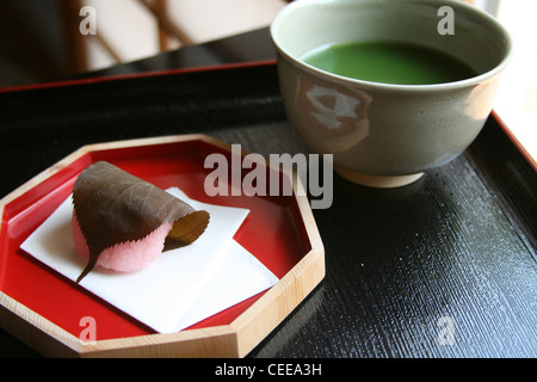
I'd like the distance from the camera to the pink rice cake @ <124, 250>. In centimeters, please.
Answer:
45.4 cm.
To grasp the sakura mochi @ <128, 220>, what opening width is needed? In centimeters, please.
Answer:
4.9 cm.
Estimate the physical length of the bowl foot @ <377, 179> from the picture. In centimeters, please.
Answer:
4.9 cm.
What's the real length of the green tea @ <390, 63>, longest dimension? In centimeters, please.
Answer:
10.2 cm.
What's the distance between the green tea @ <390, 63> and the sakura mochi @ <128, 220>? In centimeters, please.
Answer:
18.5 cm.
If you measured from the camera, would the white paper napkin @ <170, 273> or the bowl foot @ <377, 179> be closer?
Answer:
The white paper napkin.
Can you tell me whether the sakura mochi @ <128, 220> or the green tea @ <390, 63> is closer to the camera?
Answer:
The sakura mochi.
